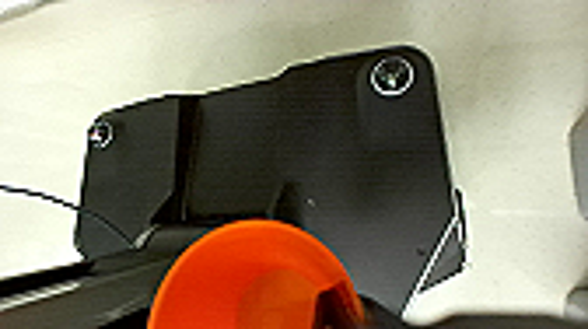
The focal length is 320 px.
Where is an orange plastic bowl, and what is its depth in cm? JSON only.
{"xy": [246, 278], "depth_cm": 16.5}
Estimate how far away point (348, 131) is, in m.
0.440
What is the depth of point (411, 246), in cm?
37.8
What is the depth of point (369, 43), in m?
0.737
